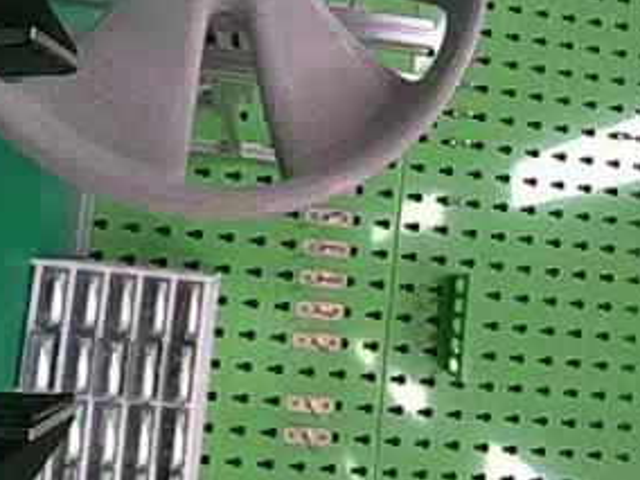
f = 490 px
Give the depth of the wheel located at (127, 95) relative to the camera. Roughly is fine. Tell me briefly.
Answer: Roughly 239 millimeters.
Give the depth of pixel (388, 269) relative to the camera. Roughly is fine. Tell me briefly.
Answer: Roughly 807 millimeters.
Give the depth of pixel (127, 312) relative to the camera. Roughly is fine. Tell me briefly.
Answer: Roughly 608 millimeters.
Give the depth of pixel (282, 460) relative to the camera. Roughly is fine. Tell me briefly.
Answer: Roughly 770 millimeters.
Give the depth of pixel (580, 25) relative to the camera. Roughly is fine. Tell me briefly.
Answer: Roughly 869 millimeters.
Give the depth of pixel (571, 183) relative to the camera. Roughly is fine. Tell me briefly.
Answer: Roughly 853 millimeters.
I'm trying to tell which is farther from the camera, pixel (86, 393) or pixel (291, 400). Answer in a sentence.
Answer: The farther one is pixel (291, 400).
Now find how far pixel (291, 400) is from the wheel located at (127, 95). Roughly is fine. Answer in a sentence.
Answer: My estimate is 632 millimeters.
